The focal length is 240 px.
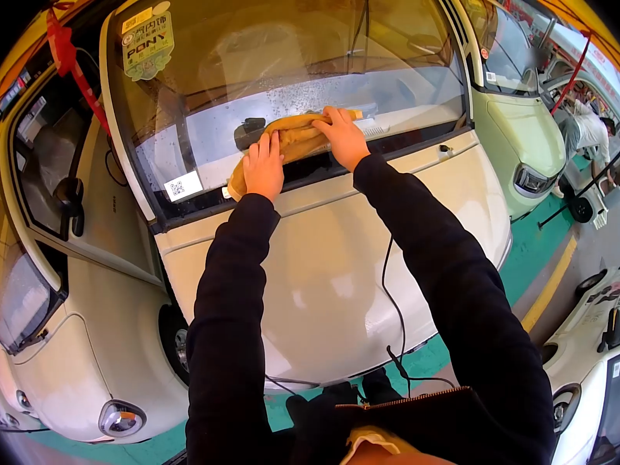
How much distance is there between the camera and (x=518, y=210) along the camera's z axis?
1.03 m

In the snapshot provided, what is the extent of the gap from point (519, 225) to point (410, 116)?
1.68 meters

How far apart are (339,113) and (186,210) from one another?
0.42 metres

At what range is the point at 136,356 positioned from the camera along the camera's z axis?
0.66m

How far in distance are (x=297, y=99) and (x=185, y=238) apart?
1.377ft

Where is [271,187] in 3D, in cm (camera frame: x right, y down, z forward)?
(-7.0, -8.2, 42.8)

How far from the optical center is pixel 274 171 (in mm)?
440

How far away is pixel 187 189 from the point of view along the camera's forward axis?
50.7cm

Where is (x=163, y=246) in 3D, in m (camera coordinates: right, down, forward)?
(-0.381, 0.029, 0.537)

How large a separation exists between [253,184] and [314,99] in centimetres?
25.4

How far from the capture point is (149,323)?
2.570ft

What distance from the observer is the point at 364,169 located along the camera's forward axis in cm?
38.8

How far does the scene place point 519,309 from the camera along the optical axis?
4.806ft

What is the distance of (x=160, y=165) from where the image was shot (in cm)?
69.6

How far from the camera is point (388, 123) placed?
0.62 m

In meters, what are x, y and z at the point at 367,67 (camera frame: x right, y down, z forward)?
(0.277, -0.823, 0.950)

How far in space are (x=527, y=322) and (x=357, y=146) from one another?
199.7 cm
